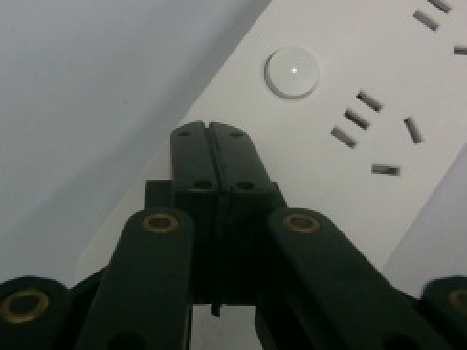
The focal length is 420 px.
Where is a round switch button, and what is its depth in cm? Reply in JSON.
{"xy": [289, 73], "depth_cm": 11.5}
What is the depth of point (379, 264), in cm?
11.1
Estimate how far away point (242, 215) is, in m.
0.083
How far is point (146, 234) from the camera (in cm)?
7.4
